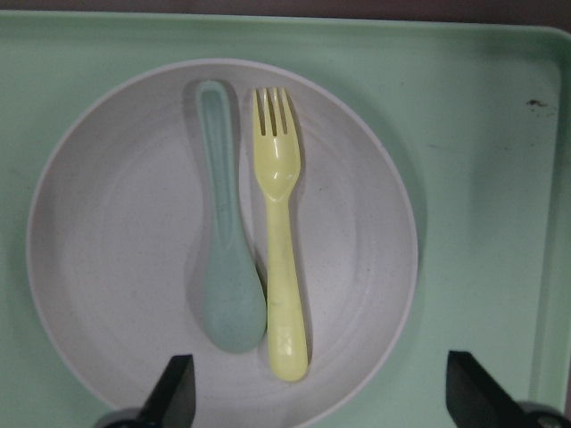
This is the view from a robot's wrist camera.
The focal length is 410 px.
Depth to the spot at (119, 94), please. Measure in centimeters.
20.4 centimeters from the camera.
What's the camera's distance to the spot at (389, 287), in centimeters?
23.0 centimeters.
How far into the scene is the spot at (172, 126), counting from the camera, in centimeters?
I'd say 22.4 centimeters.
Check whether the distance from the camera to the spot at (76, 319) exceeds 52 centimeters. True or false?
False
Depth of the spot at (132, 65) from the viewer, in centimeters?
Its depth is about 22.3 centimeters.
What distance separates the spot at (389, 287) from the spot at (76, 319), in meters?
Looks like 0.176 meters.
